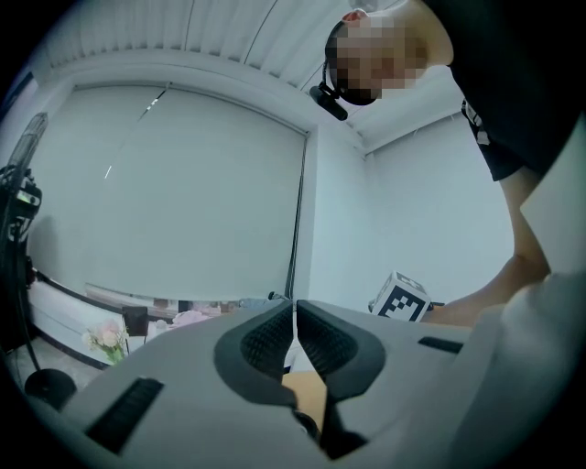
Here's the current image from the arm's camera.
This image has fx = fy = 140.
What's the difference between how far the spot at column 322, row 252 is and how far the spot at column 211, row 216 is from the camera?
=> 0.23 m
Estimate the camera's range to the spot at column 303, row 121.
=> 1.34 m
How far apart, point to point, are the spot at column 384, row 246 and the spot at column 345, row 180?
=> 0.94 m
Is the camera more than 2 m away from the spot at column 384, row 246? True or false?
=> false
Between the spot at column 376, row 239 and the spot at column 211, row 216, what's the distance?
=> 1.85 m
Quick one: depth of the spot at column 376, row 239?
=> 1.63 m
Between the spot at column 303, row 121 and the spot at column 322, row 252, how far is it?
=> 1.47 m
